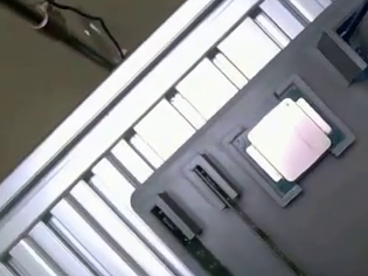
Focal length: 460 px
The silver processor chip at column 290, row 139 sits 0.281 m from the camera.
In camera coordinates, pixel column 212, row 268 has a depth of 0.297 m.
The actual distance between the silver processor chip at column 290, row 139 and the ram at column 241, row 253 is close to 0.081 m.
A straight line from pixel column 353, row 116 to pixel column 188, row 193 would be 0.119 m long.
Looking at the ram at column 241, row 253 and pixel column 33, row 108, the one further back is pixel column 33, row 108.
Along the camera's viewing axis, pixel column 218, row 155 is 0.302 m out.
